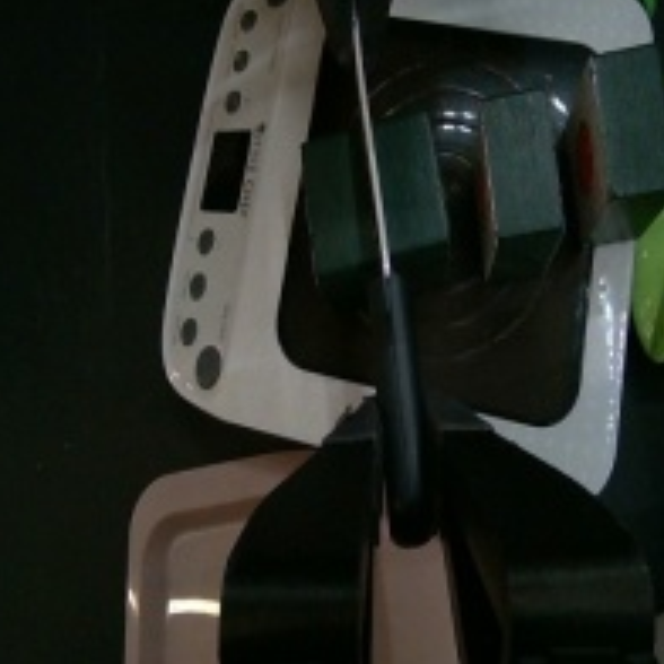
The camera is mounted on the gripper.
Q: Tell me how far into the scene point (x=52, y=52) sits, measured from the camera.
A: Roughly 10.9 in from the viewpoint.
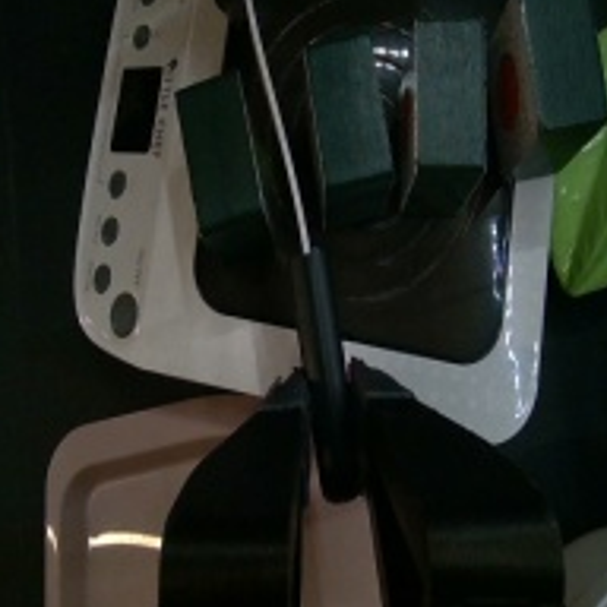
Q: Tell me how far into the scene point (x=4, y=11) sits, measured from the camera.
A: Roughly 9.1 in from the viewpoint.
